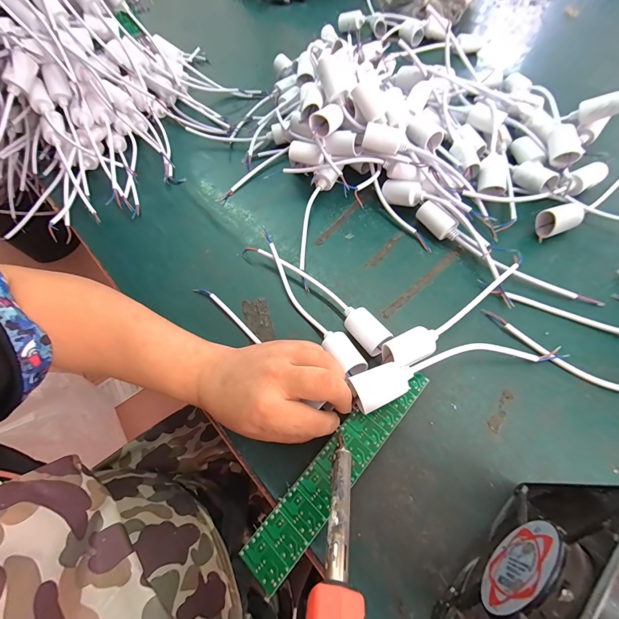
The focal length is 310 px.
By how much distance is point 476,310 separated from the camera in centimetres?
32.5

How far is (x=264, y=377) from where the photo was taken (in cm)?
23.4

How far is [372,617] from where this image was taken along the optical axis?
0.723ft

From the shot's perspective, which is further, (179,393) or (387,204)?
(387,204)

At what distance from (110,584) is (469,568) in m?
0.251

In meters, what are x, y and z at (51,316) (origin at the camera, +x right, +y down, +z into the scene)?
(-0.224, 0.006, 0.267)

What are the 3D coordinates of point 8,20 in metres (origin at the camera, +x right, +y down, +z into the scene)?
(-0.407, -0.390, 0.415)

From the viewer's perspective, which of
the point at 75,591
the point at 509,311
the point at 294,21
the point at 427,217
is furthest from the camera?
the point at 294,21

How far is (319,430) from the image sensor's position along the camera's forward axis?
22.9 centimetres

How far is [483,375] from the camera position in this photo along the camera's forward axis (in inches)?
11.53

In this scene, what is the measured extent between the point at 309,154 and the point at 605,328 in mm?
377

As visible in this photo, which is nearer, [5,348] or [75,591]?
[75,591]

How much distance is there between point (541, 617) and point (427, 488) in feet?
0.349

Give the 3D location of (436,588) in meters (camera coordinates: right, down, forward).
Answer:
(0.093, 0.204, 0.225)

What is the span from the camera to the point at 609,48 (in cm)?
54.7

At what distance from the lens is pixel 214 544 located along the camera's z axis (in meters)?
0.290

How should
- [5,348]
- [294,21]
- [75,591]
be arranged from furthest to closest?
[294,21] → [5,348] → [75,591]

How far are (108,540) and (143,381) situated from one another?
4.58 inches

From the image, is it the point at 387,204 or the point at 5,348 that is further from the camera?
the point at 387,204

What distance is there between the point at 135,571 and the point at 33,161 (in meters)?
0.626

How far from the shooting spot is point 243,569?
29.6 cm

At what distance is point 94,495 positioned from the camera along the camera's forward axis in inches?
9.15

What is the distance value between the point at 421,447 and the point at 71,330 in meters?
0.321
